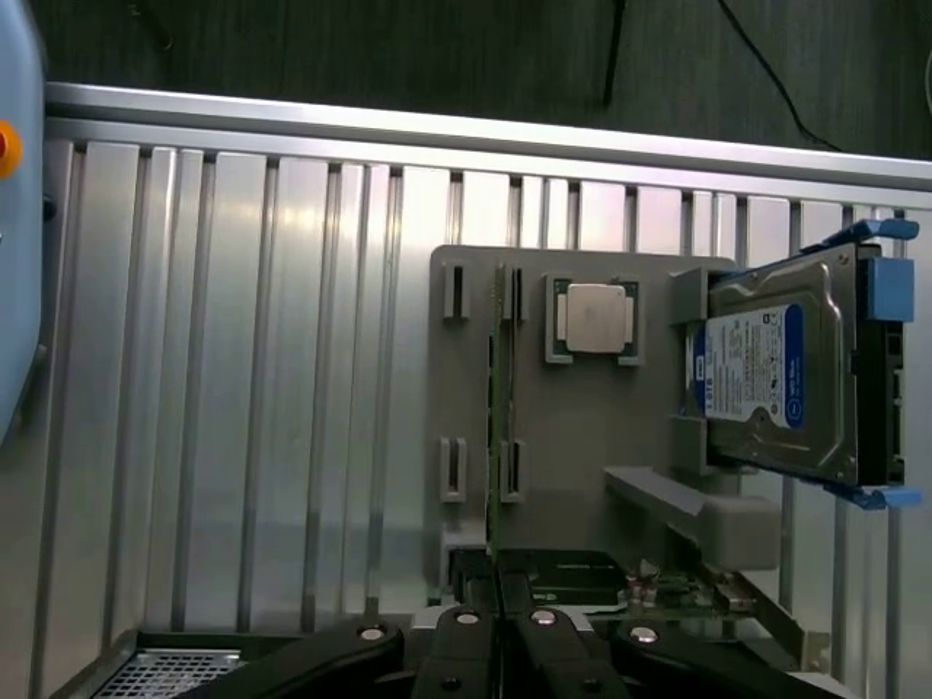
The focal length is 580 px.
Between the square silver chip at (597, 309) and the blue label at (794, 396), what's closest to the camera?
blue label
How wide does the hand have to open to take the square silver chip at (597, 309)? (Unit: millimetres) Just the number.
39
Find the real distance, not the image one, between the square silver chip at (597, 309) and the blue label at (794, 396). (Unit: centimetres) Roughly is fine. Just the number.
13
